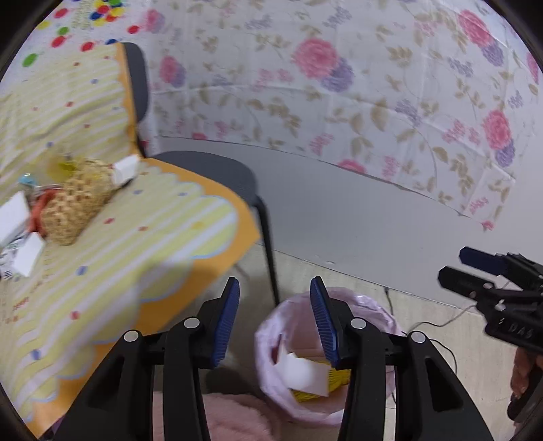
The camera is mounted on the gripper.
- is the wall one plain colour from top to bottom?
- no, the upper part has a floral pattern.
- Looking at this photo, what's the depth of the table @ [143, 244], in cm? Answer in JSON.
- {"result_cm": 21.1}
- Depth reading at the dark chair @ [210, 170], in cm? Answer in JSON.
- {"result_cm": 33.1}
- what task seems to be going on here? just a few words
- maybe putting things in a bin
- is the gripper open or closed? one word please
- open
